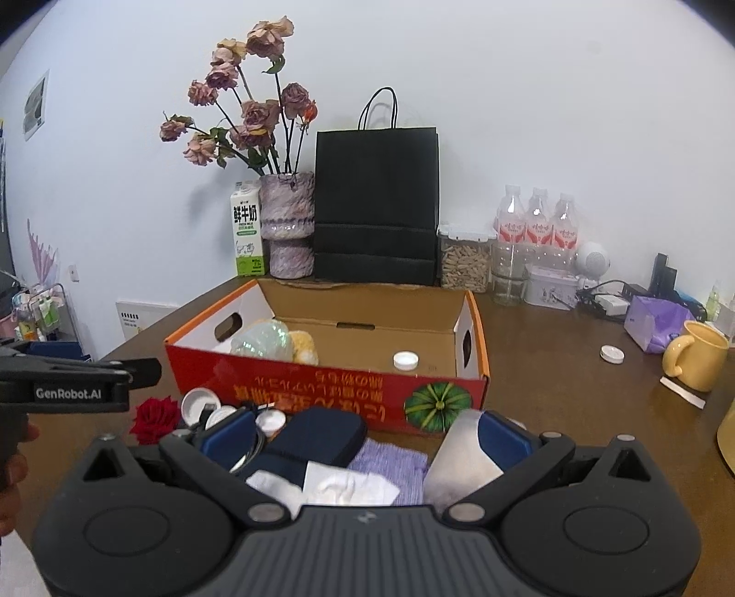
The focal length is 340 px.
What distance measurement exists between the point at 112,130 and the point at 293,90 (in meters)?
0.896

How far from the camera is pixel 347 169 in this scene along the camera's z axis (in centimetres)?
62.5

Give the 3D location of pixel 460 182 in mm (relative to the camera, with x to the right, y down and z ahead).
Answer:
(201, -324, 672)

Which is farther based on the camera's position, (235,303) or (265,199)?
(265,199)

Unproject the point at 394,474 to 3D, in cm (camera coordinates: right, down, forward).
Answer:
(1.9, 10.5, 23.6)

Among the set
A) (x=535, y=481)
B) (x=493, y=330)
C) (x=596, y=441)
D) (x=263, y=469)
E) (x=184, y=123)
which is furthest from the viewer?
(x=184, y=123)

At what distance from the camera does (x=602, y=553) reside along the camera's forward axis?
0.121 ft

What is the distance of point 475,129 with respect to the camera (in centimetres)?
61.3

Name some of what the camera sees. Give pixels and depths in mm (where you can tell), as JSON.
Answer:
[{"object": "yellow mug", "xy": [696, 354]}, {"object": "dark blue case", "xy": [317, 436], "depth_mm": 256}, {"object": "white cap", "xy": [612, 354], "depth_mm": 412}, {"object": "white block", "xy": [462, 459], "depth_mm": 230}, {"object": "purple cloth", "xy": [391, 464], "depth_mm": 249}]

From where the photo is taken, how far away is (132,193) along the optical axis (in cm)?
90.2

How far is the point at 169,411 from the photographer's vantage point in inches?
11.30

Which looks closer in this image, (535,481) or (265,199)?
(535,481)

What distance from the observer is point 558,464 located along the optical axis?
0.071 metres

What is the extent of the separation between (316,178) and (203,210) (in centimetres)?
43.1

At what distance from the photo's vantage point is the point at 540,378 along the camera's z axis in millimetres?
385

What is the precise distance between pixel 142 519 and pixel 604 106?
894 mm

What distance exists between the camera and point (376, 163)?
1.989ft

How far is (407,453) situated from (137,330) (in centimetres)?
130.8
